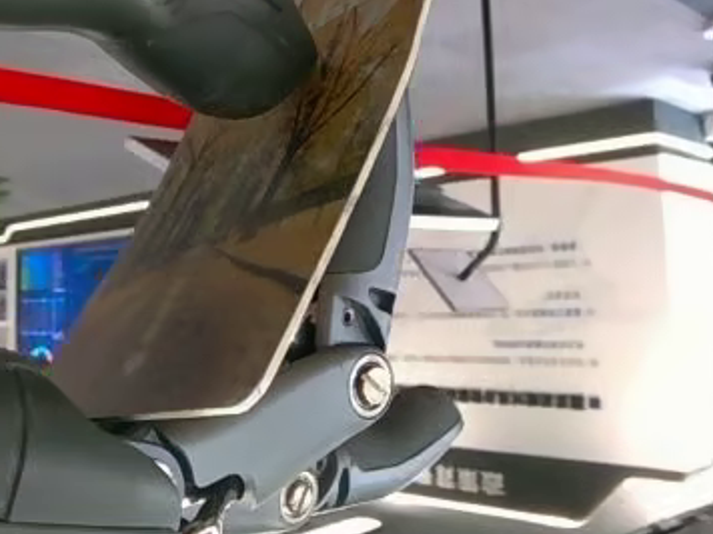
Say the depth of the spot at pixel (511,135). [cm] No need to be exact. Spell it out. five hundred eighty-nine centimetres
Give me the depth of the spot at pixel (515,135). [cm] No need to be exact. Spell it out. five hundred eighty-eight centimetres
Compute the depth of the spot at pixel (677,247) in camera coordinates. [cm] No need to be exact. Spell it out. five hundred thirty-two centimetres
